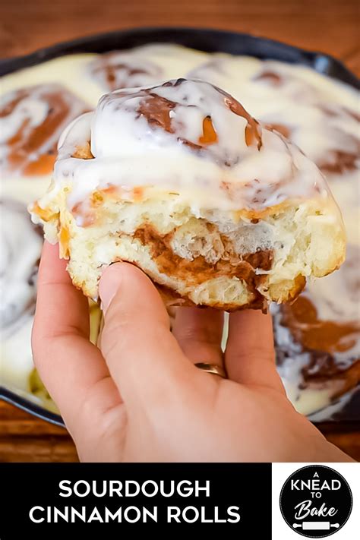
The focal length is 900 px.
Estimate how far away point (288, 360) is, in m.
0.353
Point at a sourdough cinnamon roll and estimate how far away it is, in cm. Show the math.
Position in the image: (191, 200)
Edges: (57, 163), (344, 243)
Size in pixels = √((344 - 57)² + (243 - 163)²) = 298 px
True size ≈ 9.0 cm
Distance from the camera = focal length × true size / size in pixels = 900 × 9.0 / 298 = 27.2 cm
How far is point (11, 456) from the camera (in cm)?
34.3
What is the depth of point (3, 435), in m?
0.345
